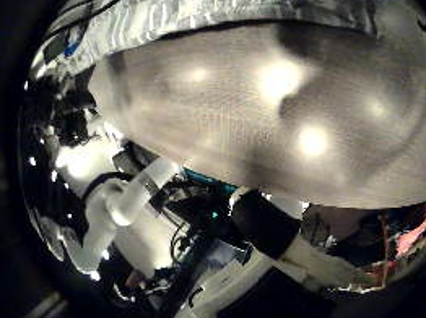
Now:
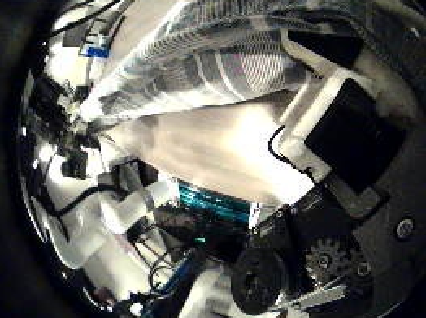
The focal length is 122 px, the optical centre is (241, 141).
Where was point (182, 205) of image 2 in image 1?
[189, 178]
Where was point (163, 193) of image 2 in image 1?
[164, 172]
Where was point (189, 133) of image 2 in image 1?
[160, 105]
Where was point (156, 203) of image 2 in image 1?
[160, 183]
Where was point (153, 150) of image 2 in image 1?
[138, 130]
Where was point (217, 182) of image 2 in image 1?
[209, 166]
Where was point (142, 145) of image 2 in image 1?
[128, 126]
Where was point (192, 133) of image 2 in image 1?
[163, 104]
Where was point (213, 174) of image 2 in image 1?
[202, 156]
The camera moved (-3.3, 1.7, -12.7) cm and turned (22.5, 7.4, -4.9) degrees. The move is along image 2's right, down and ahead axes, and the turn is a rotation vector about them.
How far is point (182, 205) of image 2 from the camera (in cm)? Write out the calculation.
Match in image 1: (189, 178)
Lens distortion: too large to triangulate
Estimated depth ≈ 50.6 cm
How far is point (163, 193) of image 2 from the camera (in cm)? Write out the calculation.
Match in image 1: (164, 172)
Lens distortion: too large to triangulate
Estimated depth ≈ 43.2 cm
